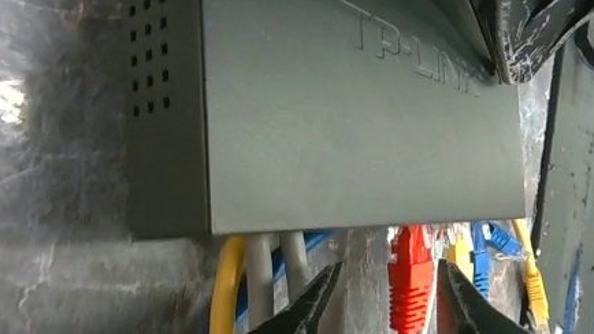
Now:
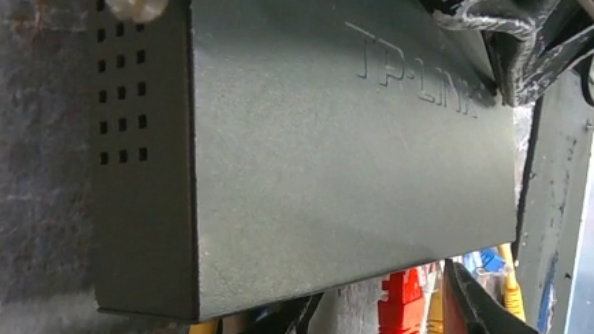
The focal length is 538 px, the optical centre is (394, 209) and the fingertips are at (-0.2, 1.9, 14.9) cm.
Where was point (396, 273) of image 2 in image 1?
[402, 234]
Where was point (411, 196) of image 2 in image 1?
[410, 160]
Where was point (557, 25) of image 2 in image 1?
out of view
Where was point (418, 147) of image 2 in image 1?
[416, 116]
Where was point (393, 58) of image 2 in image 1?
[389, 34]
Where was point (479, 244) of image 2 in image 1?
[486, 213]
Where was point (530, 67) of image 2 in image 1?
[519, 36]
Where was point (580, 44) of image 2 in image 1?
[569, 14]
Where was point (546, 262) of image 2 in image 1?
[571, 253]
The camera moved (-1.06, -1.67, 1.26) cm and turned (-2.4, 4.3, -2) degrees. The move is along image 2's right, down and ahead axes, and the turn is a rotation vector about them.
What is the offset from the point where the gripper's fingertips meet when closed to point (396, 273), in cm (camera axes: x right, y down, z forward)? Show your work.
Same point in image 1: (402, 234)
Lens distortion: small
Corrected for the turn = (402, 234) rotated by (2.4, -4.3, 2) degrees = (361, 211)
Shift in y = 211 - 273 = -62 px
Pixels from centre = 211 - 209 = 2 px
Depth = (focal length * move down - pixels from centre * move ahead) / shift = (538 * (-1.67) - 2 * 1.26) / (-62) = (-898.46 - 2.52) / (-62) = -900.98 / (-62) = 14.5 cm
Right of the camera = (x - centre x) * depth / focal length = (396 - 394) * 14.5 / 538 = 0.1 cm
Down from the camera = (y - centre y) * depth / focal length = (273 - 209) * 14.5 / 538 = 1.7 cm
From the fingertips = (right, down, depth) - fingertips = (0.1, 1.7, 14.5) - (-0.2, 1.9, 14.9) = (0.3, -0.2, -0.4) cm
If I closed now, would that point be between the fingertips? yes
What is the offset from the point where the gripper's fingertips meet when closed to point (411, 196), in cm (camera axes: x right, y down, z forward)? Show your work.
Same point in image 1: (410, 160)
Lens distortion: small
Corrected for the turn = (410, 160) rotated by (2.4, -4.3, 2) degrees = (372, 137)
Shift in y = 137 - 196 = -59 px
Pixels from centre = 137 - 209 = -72 px
Depth = (focal length * move down - pixels from centre * move ahead) / shift = (538 * (-1.67) - (-72) * 1.26) / (-59) = (-898.46 - (-90.72)) / (-59) = -807.74 / (-59) = 13.7 cm
Right of the camera = (x - centre x) * depth / focal length = (411 - 394) * 13.7 / 538 = 0.4 cm
Down from the camera = (y - centre y) * depth / focal length = (196 - 209) * 13.7 / 538 = -0.3 cm
From the fingertips = (right, down, depth) - fingertips = (0.4, -0.3, 13.7) - (-0.2, 1.9, 14.9) = (0.6, -2.2, -1.2) cm
If I closed now, would that point be between the fingertips? no
